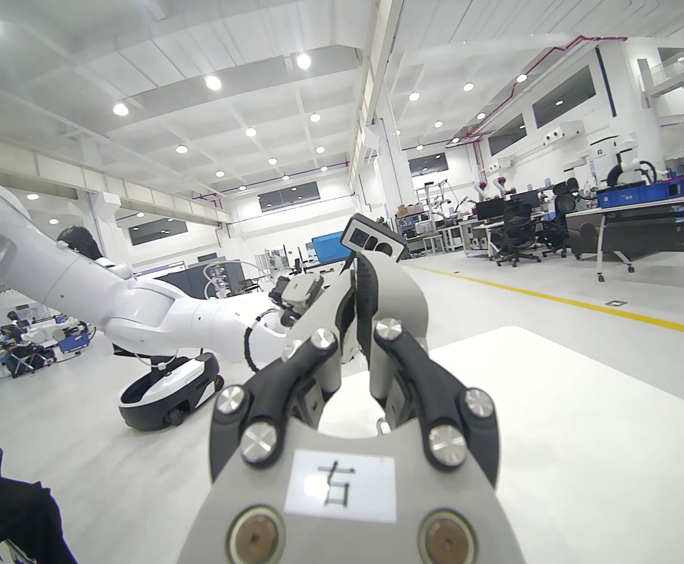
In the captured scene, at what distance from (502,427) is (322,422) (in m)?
0.299

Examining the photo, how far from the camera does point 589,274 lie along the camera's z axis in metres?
2.556

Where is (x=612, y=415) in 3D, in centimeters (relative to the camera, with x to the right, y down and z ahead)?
(34.4, 19.2, 28.9)

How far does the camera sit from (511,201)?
4.066 m

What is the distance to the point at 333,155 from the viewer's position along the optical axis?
6905mm

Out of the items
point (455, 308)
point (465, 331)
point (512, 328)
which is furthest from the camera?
point (455, 308)

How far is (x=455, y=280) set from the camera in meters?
4.005

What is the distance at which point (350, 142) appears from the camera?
656.2 centimetres

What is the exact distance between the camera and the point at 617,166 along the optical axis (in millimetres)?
2563

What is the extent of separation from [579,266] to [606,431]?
360.0cm

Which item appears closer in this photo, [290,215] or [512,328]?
[512,328]

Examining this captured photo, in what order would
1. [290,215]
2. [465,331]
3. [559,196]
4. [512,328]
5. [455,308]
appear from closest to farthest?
[512,328] → [465,331] → [455,308] → [559,196] → [290,215]

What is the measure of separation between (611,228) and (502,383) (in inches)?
114.19

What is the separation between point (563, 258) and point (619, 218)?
1412 mm

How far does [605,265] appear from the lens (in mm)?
2630

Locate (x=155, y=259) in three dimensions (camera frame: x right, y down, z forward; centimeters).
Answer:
(-497.9, -17.6, 652.7)

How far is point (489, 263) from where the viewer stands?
14.360 feet

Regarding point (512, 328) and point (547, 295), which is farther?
point (547, 295)

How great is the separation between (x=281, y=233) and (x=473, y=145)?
5.893 meters

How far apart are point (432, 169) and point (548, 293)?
546.1 cm

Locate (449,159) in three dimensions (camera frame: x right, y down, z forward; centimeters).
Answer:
(297.1, -298.9, 702.1)

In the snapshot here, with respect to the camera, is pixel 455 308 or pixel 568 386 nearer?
pixel 568 386

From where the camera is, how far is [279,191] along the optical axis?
7024mm
